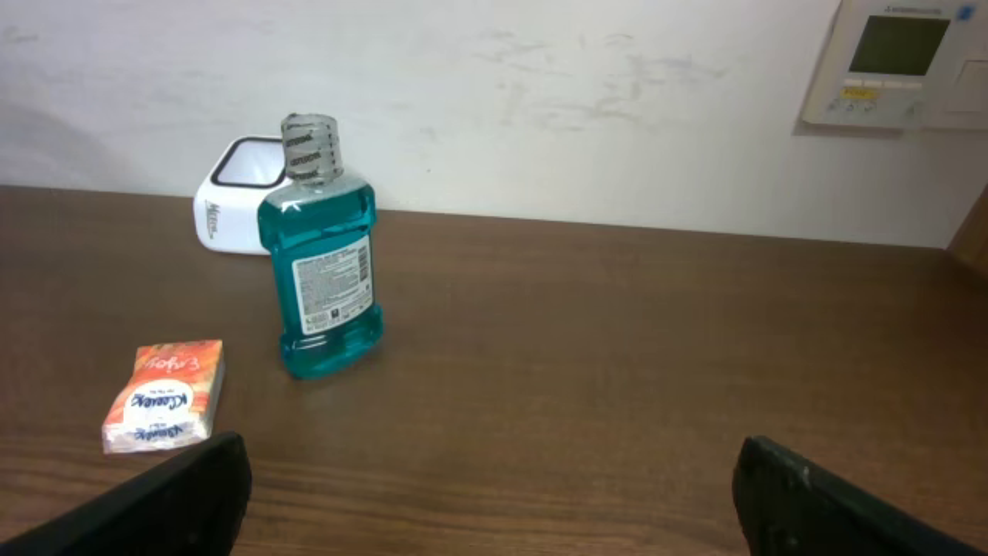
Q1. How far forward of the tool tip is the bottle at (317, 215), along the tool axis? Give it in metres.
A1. 0.220 metres

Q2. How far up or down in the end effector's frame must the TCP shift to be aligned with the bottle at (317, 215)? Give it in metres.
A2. 0.022 metres down

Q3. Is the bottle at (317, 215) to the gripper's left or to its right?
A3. Left

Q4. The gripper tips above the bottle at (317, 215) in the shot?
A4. No

